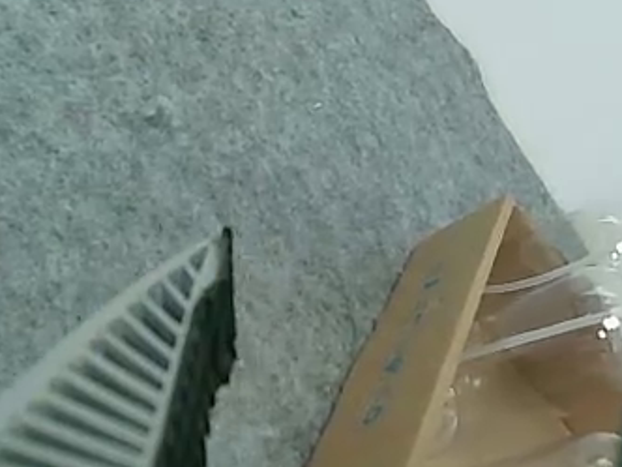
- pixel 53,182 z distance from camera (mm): 231
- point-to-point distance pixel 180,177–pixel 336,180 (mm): 70
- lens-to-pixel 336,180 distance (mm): 309
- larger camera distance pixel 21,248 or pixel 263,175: pixel 263,175
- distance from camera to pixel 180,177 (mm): 260
